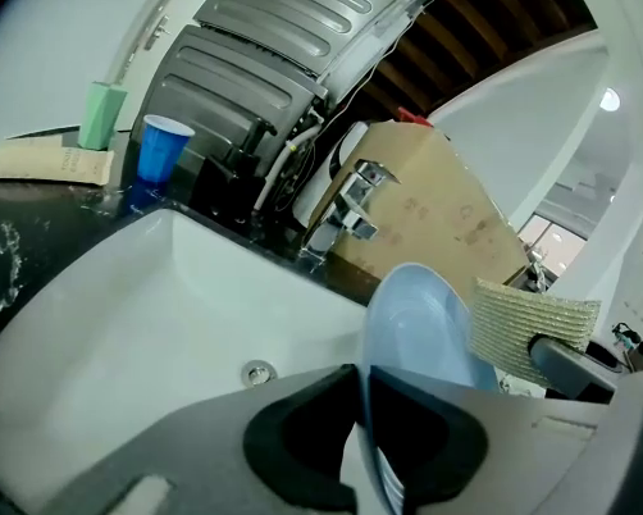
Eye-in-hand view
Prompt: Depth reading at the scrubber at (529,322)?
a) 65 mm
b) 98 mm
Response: b

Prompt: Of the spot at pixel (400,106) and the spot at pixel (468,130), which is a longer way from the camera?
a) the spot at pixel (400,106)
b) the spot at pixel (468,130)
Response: a

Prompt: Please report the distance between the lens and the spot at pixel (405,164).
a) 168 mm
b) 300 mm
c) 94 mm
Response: b

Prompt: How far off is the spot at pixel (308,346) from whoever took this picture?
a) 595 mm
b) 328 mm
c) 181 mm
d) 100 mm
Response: b

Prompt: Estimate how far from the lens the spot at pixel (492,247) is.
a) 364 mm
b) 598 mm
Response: a

